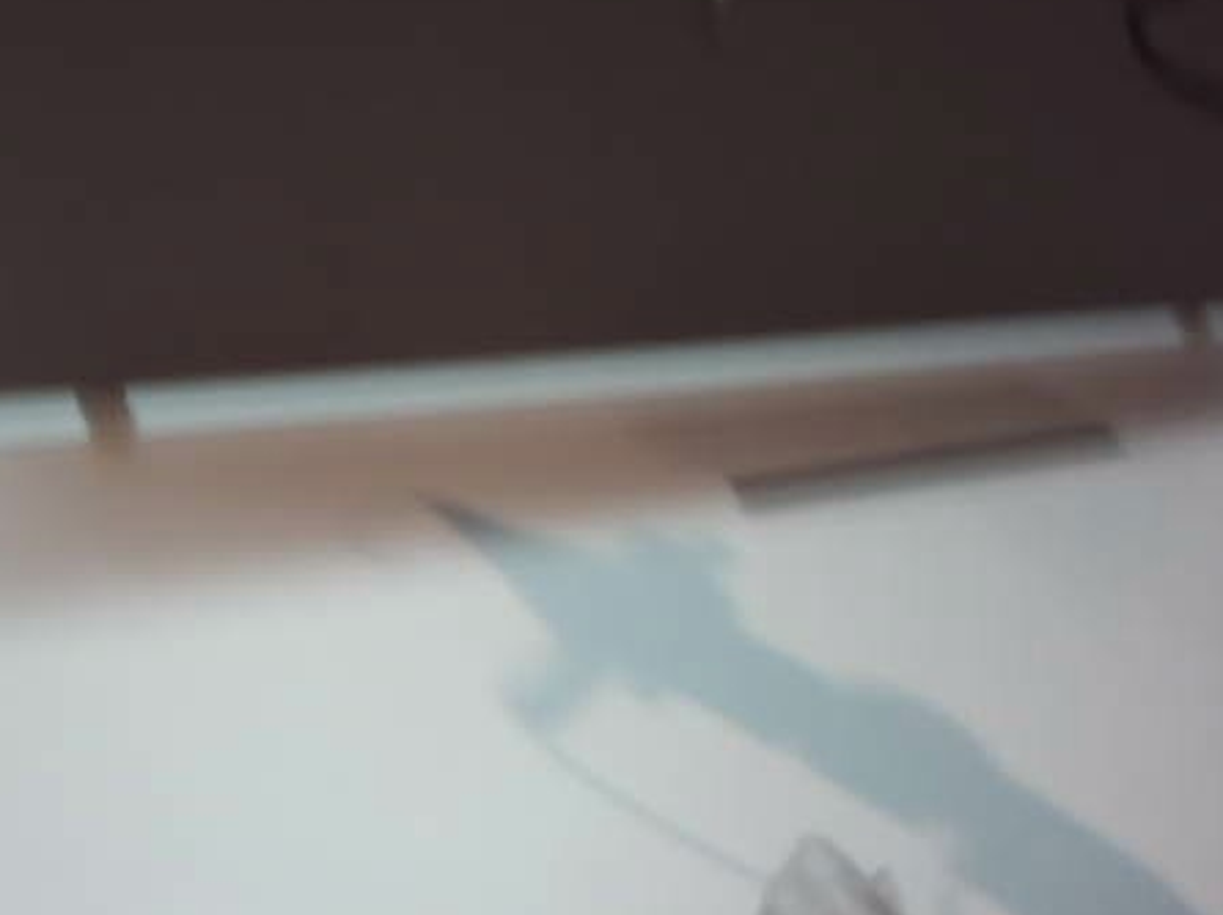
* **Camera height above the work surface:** 32 cm
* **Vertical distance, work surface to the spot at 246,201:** 12 cm
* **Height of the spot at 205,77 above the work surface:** 17 cm
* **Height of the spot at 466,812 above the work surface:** 0 cm
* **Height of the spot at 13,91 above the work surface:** 16 cm
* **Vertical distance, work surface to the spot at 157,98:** 16 cm
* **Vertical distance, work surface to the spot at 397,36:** 20 cm
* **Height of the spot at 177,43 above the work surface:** 19 cm
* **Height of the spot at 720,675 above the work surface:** 0 cm
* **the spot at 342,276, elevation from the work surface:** 8 cm
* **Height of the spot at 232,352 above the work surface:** 4 cm
